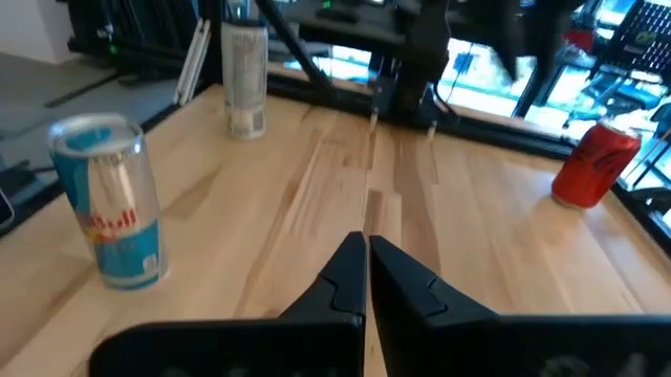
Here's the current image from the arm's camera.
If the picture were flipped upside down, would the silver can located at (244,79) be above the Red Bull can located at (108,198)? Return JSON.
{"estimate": "no"}

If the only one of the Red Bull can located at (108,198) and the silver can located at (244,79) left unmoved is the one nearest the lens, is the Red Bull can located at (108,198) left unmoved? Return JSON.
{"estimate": "yes"}

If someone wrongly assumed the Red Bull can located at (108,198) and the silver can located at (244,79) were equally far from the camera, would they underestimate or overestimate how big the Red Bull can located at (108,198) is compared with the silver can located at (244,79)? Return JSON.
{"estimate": "overestimate"}

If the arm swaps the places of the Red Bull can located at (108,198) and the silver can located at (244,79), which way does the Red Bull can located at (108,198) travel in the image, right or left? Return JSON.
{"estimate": "right"}

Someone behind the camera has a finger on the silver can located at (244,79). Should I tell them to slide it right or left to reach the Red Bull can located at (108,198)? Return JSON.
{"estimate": "left"}

